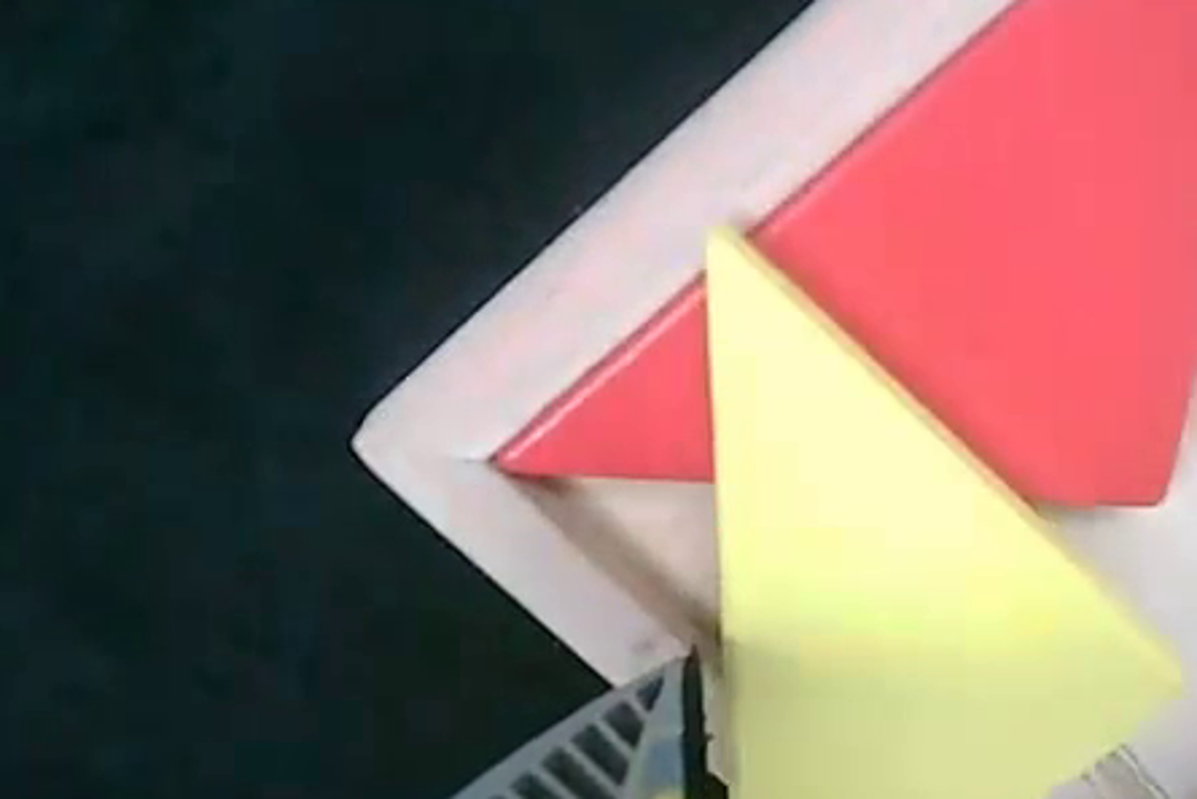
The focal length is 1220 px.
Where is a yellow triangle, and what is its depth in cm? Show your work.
Position in the image: (929, 668)
Opposite edges: (721, 624), (1124, 608)
Size in the image = sqrt((1124 - 721)^2 + (624 - 608)^2) = 403 px
Real size ≈ 4.1 cm
Distance from the camera = focal length * real size / size in the image = 1220 * 4.1 / 403 = 12.4 cm
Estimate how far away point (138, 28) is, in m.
0.111
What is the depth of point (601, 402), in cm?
12.4
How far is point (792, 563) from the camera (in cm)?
12.2
